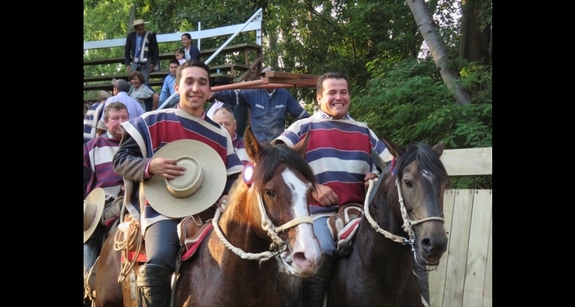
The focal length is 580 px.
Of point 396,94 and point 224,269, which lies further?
point 396,94

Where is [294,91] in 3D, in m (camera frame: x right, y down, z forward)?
(0.18, -1.71, 16.12)

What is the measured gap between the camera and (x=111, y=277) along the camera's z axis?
5109 millimetres

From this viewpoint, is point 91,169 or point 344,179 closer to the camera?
point 344,179

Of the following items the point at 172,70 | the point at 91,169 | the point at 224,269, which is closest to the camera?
the point at 224,269

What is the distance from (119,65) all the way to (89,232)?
28.7m

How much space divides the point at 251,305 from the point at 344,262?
1224 millimetres

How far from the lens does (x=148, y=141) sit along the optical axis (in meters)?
4.61

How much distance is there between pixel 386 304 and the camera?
177 inches

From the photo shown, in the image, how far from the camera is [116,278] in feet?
16.6

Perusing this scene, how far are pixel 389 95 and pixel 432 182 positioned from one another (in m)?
6.78

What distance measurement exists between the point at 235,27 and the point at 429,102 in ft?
25.2

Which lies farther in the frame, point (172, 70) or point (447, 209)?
point (172, 70)

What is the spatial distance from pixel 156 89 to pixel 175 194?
18796 millimetres

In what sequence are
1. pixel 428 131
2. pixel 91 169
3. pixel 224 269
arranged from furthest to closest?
pixel 428 131 > pixel 91 169 > pixel 224 269

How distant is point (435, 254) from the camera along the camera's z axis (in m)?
3.85

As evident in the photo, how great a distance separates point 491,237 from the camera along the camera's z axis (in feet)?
19.3

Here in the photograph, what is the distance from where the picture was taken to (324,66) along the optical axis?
16.2 meters

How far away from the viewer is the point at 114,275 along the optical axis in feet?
16.7

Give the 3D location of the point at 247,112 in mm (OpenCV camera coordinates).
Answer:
(-697, -710, 10109)

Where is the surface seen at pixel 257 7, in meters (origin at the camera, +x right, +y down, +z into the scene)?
(-0.93, -4.61, 18.42)

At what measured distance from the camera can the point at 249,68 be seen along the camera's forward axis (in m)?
14.7

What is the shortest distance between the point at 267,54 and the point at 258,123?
9.76m
